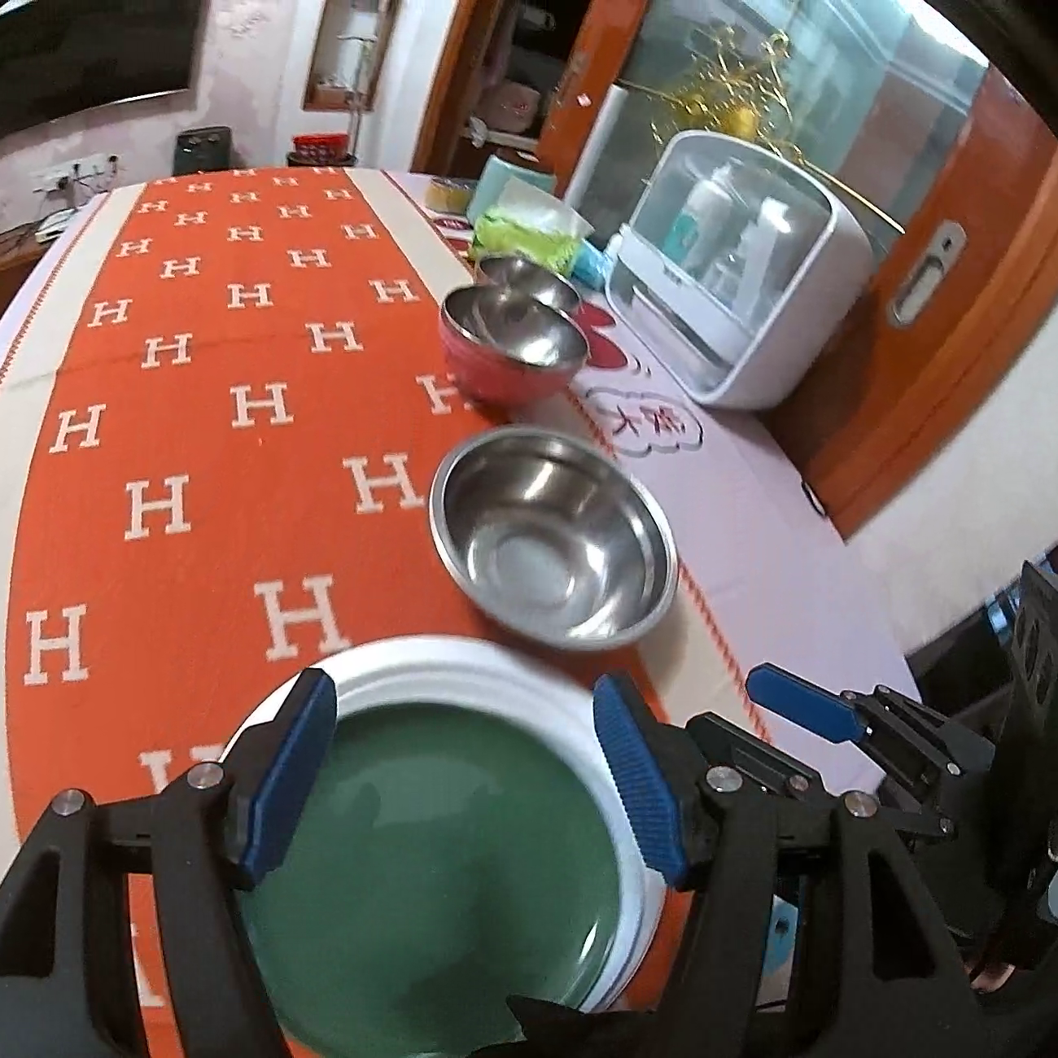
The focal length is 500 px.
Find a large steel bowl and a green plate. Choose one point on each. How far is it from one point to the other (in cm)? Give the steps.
Large steel bowl: at (550, 538), depth ≈ 32.7 cm
Green plate: at (446, 876), depth ≈ 18.4 cm
Gap across the image ≈ 16.2 cm
Depth gap = 32.7 − 18.4 = 14.3 cm
Distance = √(gap across the image² + depth gap²) = √(16.2² + 14.3²) = 21.6 cm
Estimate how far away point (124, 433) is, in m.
0.291
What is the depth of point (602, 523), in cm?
32.5
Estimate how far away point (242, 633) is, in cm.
24.4
